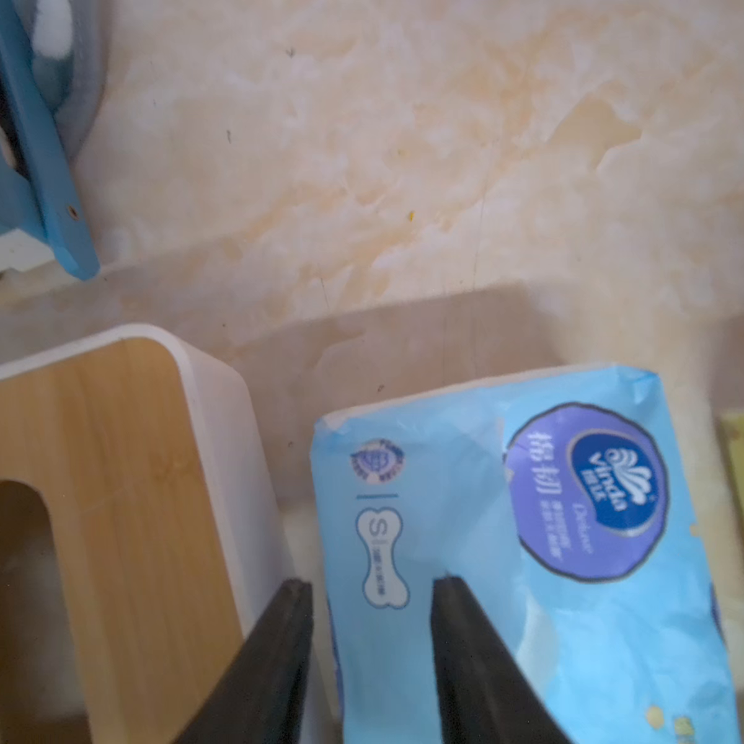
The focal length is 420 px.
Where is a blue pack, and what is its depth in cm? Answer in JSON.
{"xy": [516, 484], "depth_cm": 11.8}
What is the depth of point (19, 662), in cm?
15.5
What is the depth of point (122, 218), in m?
0.182
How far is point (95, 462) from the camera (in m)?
0.112
